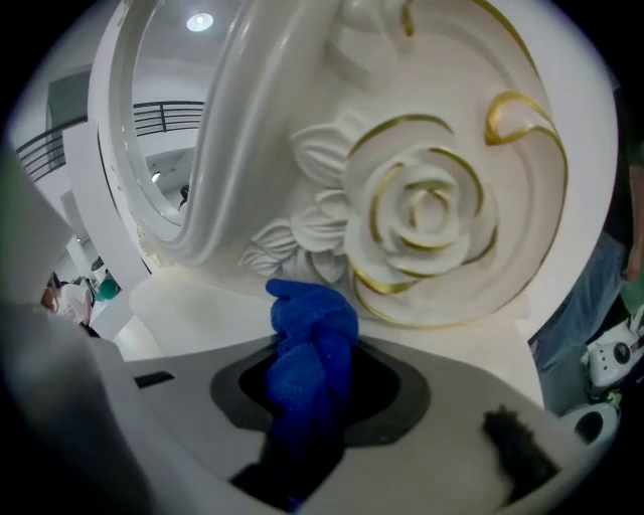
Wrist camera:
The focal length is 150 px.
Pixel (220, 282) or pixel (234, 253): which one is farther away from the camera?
pixel (220, 282)
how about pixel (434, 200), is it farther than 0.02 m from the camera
yes
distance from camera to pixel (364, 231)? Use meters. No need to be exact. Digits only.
0.06
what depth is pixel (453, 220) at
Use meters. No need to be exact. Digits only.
0.04
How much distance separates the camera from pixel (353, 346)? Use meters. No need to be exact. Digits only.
0.08
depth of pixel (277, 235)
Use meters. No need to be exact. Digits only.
0.09
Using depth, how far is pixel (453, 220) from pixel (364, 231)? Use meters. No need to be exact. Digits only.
0.03
